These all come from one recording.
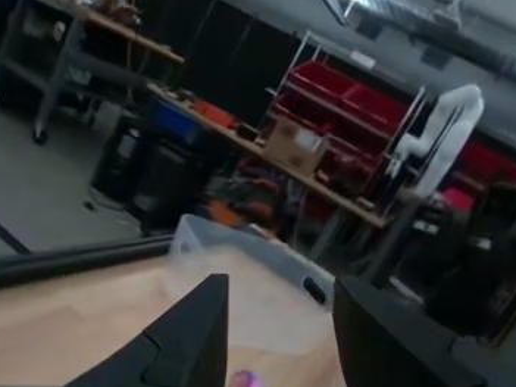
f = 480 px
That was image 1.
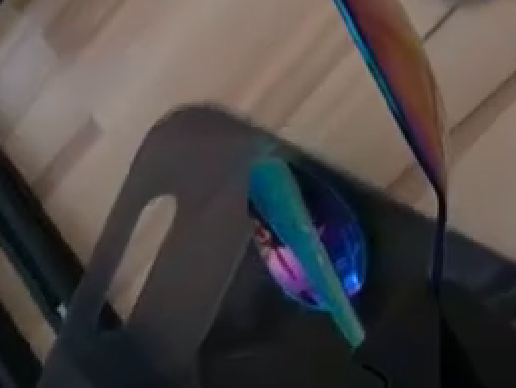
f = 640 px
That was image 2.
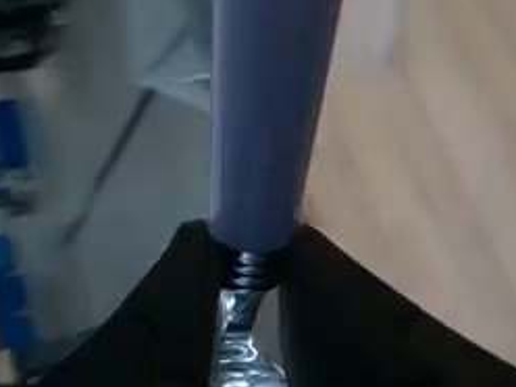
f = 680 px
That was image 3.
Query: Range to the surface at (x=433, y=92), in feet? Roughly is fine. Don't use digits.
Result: one foot
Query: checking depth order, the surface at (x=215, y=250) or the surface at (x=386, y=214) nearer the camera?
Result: the surface at (x=215, y=250)
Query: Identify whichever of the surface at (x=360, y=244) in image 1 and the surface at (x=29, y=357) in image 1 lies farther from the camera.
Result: the surface at (x=360, y=244) in image 1
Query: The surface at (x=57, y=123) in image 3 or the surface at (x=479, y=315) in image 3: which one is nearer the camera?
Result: the surface at (x=479, y=315) in image 3
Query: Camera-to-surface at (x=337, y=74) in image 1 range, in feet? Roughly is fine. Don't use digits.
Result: thirteen feet
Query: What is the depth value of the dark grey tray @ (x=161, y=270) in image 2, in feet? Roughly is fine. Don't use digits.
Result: one foot
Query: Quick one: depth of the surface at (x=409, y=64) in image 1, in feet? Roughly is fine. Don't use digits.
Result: fifteen feet
